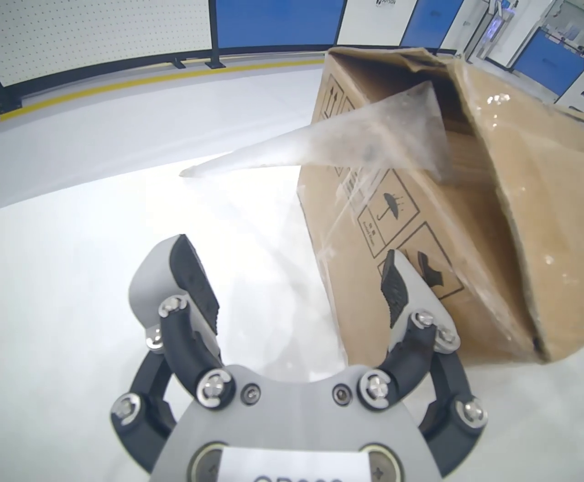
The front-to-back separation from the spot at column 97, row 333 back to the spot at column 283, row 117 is 132.5 centimeters.
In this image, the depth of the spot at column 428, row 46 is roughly 324.6 centimeters.
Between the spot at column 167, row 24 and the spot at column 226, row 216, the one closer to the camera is the spot at column 226, row 216.
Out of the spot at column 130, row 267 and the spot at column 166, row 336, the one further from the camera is the spot at column 130, row 267.
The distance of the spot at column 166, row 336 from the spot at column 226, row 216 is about 20.9 centimeters.
